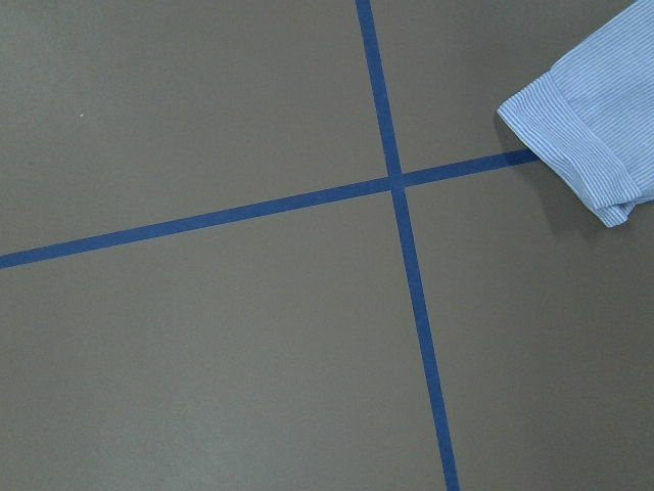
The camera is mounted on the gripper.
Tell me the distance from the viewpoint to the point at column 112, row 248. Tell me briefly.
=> The depth is 36.3 centimeters.
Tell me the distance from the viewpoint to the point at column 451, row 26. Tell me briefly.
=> The point at column 451, row 26 sits about 33.4 centimeters away.
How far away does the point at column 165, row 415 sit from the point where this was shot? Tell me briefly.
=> Roughly 37.6 centimeters from the viewpoint.
